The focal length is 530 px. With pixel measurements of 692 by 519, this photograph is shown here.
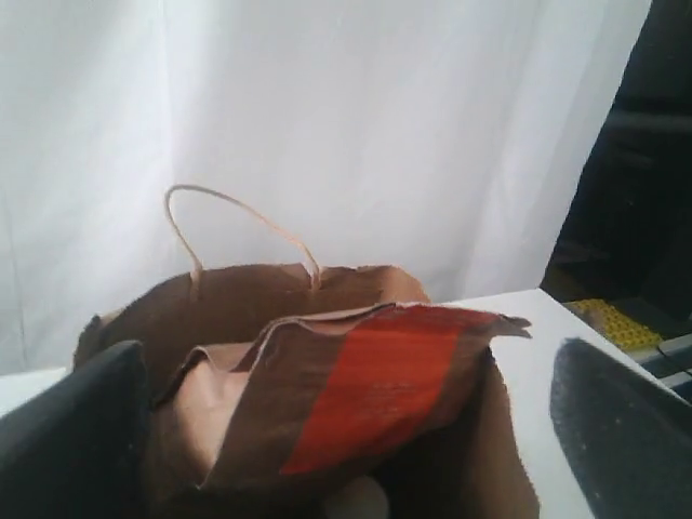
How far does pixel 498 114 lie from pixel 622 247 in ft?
4.71

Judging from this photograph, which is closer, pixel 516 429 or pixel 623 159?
pixel 516 429

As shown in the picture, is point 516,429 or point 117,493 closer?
point 117,493

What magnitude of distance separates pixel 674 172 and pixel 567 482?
1500 millimetres

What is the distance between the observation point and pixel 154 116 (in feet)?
1.72

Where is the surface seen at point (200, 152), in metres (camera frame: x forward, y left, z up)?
(0.560, 0.151, 0.086)

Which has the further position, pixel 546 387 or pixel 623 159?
pixel 623 159

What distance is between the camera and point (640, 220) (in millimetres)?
1803

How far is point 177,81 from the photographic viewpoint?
51.6 cm

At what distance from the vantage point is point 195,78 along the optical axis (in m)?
0.52

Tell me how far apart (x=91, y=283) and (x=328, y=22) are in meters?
0.38

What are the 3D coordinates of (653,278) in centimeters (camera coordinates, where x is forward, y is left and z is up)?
(181.7, -104.4, -14.6)

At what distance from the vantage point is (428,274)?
2.530 feet

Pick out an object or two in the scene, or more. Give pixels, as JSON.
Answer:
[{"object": "pouch", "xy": [378, 389]}]

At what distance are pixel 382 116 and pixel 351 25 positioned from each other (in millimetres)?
108

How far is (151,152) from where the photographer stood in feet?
1.78

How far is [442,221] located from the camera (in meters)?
0.73

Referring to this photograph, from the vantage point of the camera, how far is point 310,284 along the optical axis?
27.8 centimetres
